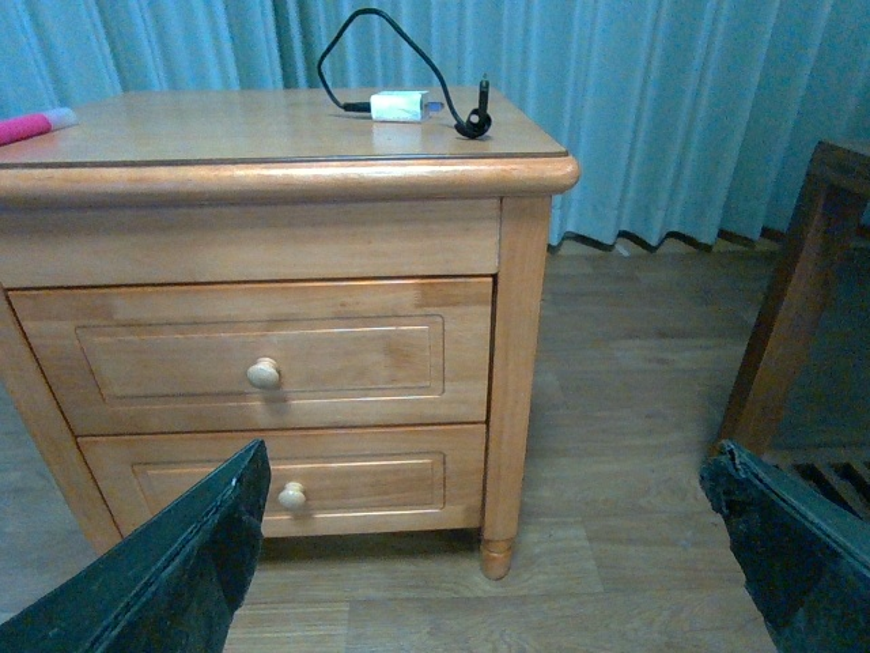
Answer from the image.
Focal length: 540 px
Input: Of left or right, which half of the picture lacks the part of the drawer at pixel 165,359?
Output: right
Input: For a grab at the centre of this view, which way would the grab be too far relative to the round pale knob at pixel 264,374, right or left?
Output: right
